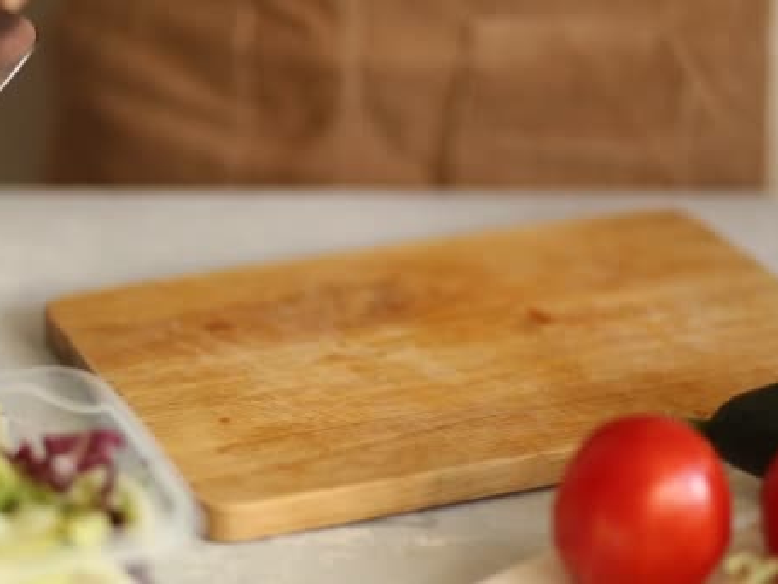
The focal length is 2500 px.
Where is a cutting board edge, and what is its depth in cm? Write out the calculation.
Position in the image: (379, 251)
Endpoints: (52, 303), (696, 216)
Apparent span = sqrt((696 - 52)^2 + (303 - 216)^2) = 650 px
True span ≈ 33.0 cm
Distance = focal length * true span / apparent span = 2500 * 33.0 / 650 = 126.9 cm
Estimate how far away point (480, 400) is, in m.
1.054
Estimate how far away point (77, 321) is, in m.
1.118
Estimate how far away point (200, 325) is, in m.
1.122
